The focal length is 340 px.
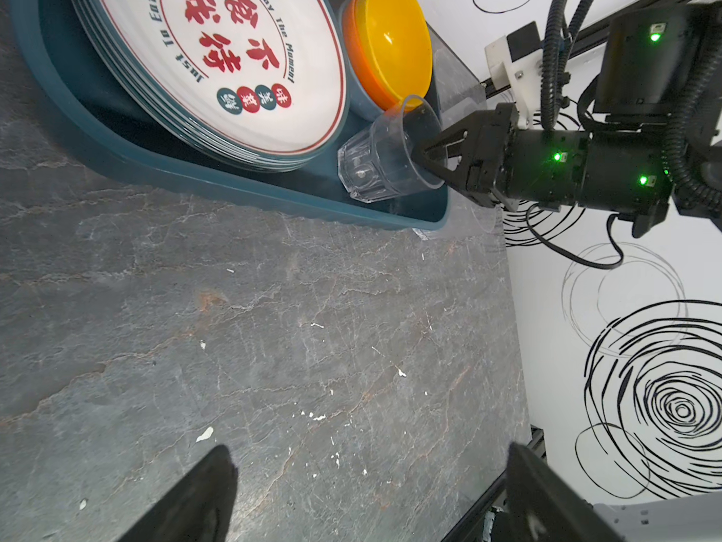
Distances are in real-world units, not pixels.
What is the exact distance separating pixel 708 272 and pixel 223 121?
754mm

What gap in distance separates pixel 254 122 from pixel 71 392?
19.1 centimetres

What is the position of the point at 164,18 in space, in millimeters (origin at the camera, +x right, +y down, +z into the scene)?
(-124, -151, 220)

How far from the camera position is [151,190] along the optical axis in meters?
0.229

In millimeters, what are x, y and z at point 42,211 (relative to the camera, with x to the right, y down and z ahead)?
(-169, -30, 189)

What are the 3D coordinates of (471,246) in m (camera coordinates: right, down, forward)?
(0.193, -0.040, 0.588)

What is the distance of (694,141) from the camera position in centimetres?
21.1

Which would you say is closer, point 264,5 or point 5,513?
point 5,513

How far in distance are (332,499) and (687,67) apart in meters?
0.393

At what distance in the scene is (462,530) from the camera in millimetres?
436

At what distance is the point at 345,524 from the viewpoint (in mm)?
309

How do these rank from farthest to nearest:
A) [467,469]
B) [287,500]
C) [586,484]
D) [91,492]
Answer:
[586,484], [467,469], [287,500], [91,492]

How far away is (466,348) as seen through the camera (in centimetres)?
52.4

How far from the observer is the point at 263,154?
240 mm

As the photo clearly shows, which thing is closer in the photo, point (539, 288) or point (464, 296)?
point (464, 296)

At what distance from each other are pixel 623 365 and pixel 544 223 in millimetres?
294

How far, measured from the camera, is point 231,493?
94mm

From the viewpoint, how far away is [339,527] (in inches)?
11.95

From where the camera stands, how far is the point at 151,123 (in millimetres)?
228

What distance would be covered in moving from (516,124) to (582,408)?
614 mm

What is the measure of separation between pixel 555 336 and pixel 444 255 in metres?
0.366

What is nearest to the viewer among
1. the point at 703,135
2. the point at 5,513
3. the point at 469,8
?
the point at 5,513

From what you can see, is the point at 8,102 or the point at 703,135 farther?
the point at 703,135
